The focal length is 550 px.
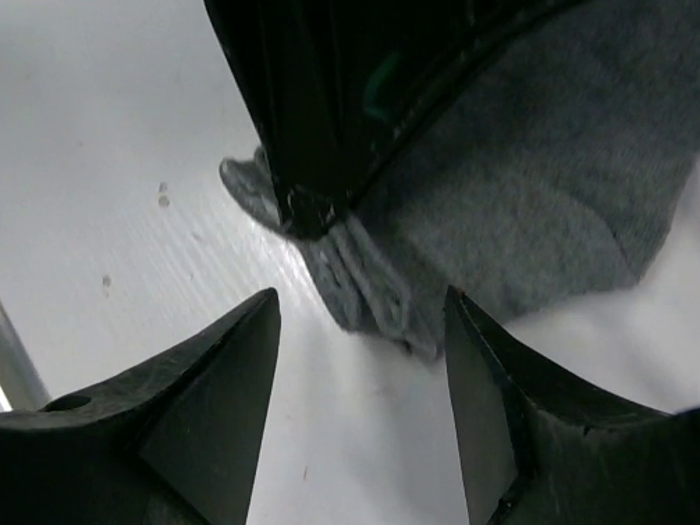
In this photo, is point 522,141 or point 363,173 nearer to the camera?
point 363,173

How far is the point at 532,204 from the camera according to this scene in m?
0.165

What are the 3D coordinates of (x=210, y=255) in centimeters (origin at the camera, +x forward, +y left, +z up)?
(20.6, 5.1, 0.3)

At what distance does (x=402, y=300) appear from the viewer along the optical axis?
0.492 ft

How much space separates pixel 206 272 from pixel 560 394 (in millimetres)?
154

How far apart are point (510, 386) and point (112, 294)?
17.6cm

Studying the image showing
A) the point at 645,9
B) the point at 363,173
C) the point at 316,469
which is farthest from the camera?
the point at 316,469

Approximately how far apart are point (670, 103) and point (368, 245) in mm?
107

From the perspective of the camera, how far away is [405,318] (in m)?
0.149

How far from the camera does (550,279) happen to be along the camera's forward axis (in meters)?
0.162

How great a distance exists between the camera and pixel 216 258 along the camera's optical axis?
20.5cm

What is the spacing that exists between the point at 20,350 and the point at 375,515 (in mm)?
153

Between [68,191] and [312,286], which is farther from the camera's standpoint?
[68,191]

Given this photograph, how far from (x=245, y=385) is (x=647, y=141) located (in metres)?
0.138

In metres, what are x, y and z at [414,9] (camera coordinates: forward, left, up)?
(0.112, -0.013, 0.053)

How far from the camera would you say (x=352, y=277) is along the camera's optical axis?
15.6cm

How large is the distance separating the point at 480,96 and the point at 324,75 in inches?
2.60

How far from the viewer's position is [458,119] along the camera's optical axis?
0.571 feet

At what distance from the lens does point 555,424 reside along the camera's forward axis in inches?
2.41

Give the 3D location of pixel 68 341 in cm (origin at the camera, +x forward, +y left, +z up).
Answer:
(22.0, 11.0, -3.1)

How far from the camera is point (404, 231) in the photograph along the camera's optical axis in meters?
0.182

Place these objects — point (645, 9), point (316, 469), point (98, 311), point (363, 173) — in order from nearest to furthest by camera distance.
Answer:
point (363, 173) < point (645, 9) < point (316, 469) < point (98, 311)
